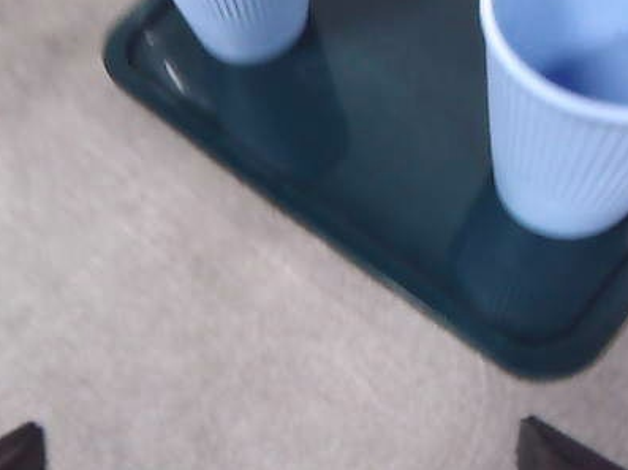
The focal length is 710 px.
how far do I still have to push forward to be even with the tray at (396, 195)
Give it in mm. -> For the fingertips to be even with the tray at (396, 195), the arm must advance 193 mm.
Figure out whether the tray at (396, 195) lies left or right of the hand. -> Relative to the end effector, the tray at (396, 195) falls on the right.
